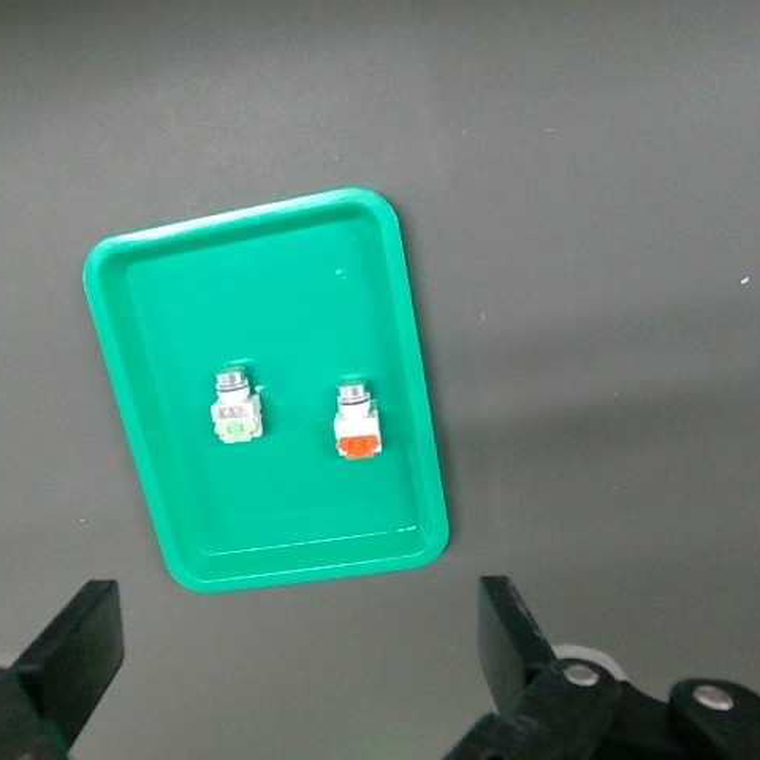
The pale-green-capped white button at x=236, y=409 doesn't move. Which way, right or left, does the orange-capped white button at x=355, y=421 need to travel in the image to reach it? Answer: Left.
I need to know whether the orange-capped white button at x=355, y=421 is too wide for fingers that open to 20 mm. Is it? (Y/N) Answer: Y.
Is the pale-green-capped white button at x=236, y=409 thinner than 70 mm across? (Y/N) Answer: Y.
